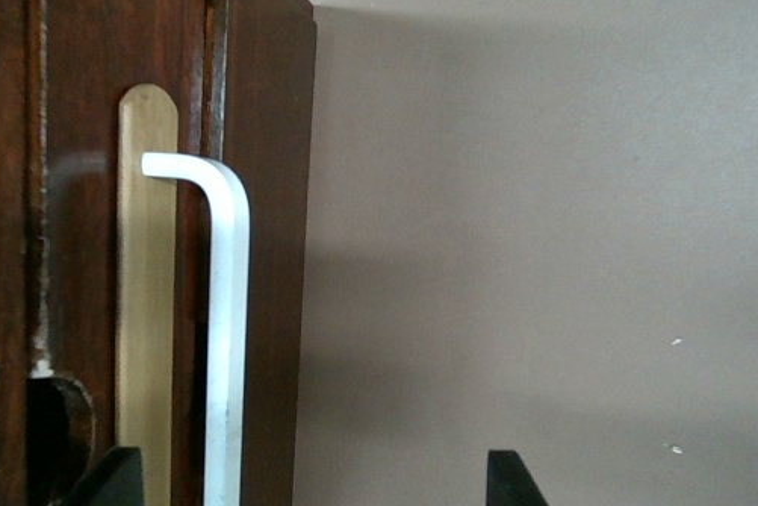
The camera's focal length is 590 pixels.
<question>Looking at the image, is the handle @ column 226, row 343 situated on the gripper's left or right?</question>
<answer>left</answer>
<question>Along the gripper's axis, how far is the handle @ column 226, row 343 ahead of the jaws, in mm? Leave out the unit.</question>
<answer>18</answer>
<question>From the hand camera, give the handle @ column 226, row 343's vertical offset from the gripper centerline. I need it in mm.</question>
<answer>up: 35</answer>
